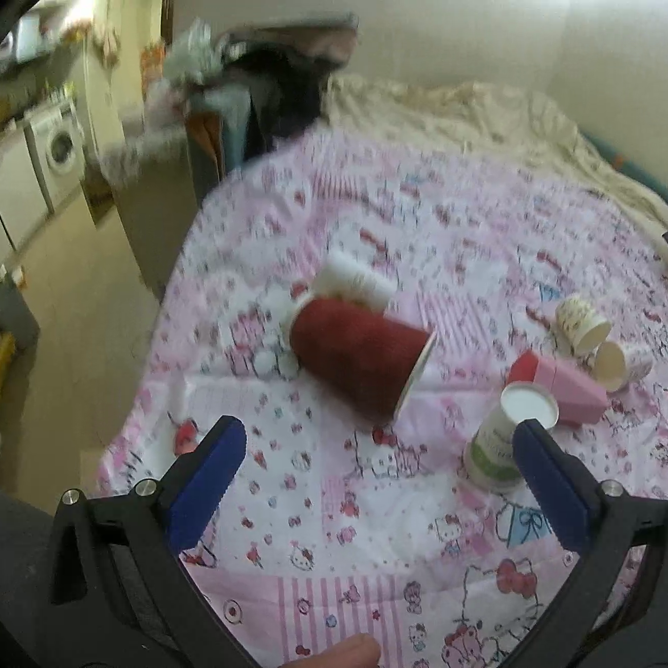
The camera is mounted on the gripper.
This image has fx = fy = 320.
If this photo were flipped vertically, top to bottom, would the red ribbed cup at (x=363, y=353) be on the right or left side of the white cup at (x=580, y=323)? left
For the red ribbed cup at (x=363, y=353) to have a smaller x coordinate than the white cup at (x=580, y=323), which way must the x-axis increase across the image: right or left? right
